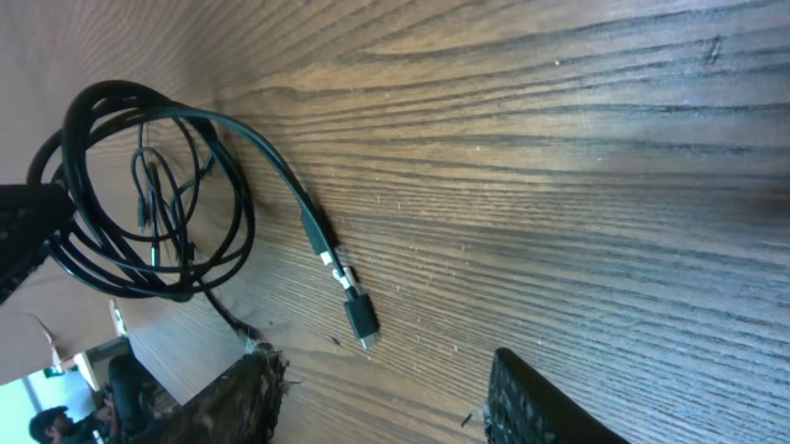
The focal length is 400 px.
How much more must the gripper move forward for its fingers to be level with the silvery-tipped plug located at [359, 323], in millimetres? I'd say 101 mm.
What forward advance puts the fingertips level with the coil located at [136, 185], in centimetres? Around 31.7 cm to go.
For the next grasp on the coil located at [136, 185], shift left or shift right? Left!
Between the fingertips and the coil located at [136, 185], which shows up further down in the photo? The fingertips are further down in the photo.
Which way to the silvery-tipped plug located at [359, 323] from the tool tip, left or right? Left.
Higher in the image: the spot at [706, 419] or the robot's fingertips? In the image, the robot's fingertips appear higher than the spot at [706, 419].
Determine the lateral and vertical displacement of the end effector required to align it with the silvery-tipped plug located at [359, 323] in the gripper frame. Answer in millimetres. It's 18 mm left and 70 mm down in the gripper's frame.
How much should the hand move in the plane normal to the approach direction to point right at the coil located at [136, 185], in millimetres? The in-plane displacement from the gripper axis to the coil located at [136, 185] amounts to 267 mm left and 68 mm down.
